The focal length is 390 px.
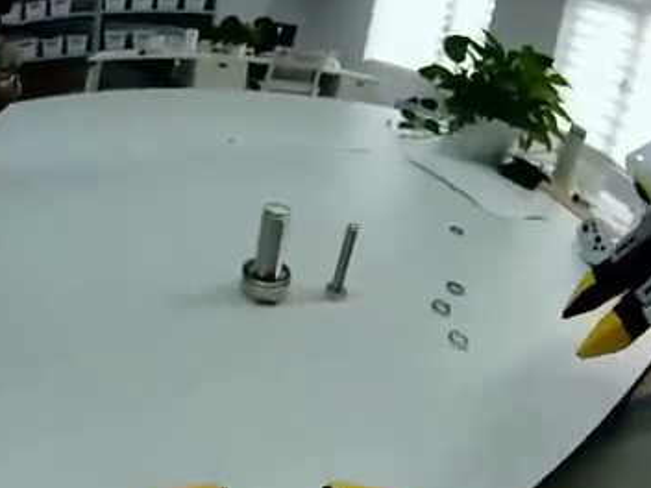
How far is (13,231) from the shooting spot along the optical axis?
0.941ft

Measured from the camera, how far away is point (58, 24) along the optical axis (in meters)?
3.657

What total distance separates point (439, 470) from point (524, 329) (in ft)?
0.646

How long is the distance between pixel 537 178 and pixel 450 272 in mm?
701

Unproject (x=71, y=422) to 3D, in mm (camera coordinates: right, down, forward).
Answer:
(-131, 89, 155)

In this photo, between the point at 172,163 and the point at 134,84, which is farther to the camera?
the point at 134,84

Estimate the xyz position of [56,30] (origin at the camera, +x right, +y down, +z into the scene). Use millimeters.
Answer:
(-3287, -3051, 3678)

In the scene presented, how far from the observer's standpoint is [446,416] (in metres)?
0.221

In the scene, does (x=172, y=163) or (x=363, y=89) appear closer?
(x=172, y=163)

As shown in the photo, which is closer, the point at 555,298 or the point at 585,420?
the point at 585,420

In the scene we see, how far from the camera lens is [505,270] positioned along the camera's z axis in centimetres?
42.9

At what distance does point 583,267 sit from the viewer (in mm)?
539

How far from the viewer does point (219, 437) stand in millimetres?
175

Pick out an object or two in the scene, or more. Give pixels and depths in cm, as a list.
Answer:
- plant [502, 91]: 89.4 cm
- big white counter [24, 328]: 19.8 cm

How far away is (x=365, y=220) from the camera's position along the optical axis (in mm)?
441

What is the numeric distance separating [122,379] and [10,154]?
0.516 meters

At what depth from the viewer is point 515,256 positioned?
1.567 ft

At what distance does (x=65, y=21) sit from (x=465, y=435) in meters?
5.768
